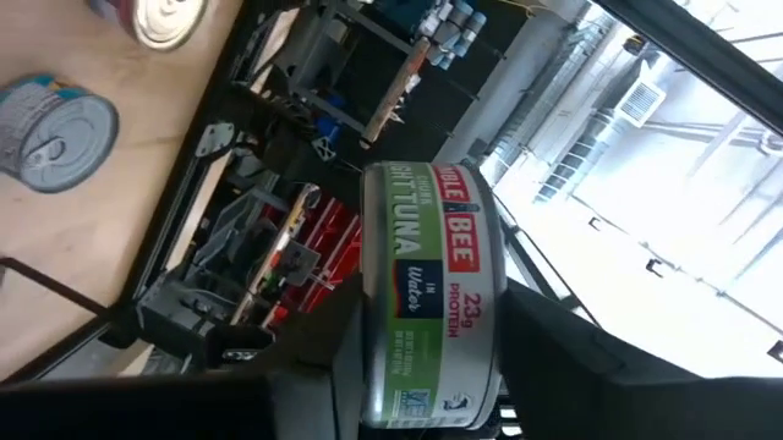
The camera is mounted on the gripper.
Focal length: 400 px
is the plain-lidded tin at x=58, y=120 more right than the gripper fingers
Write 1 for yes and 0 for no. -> 0
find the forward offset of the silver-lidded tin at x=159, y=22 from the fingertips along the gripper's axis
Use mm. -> 233
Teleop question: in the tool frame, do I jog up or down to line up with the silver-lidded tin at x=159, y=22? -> up
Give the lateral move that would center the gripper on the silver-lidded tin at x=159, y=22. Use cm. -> 18.7 to the left
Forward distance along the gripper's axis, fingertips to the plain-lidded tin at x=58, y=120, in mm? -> 187
